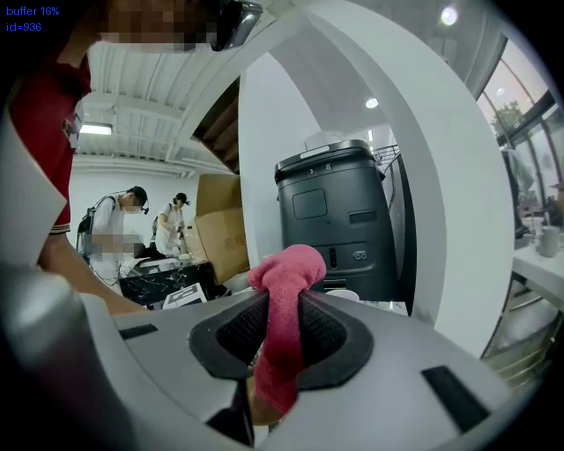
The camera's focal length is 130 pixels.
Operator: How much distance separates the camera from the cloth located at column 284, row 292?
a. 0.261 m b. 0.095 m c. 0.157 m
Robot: b
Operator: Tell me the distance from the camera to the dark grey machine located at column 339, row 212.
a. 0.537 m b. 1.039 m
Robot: a
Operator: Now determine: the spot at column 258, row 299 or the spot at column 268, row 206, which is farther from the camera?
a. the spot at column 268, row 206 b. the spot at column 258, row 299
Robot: a
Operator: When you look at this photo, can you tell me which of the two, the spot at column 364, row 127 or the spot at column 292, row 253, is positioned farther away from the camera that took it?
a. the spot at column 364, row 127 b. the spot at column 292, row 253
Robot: a
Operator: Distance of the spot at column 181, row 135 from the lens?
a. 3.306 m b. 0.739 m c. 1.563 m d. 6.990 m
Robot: c
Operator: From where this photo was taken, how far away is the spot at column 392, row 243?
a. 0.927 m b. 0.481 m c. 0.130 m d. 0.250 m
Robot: b
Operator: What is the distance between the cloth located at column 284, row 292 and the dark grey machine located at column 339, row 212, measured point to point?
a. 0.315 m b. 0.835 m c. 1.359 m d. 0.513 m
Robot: d
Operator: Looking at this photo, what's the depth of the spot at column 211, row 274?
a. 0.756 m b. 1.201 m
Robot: a
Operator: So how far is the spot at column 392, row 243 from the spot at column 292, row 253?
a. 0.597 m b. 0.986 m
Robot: a
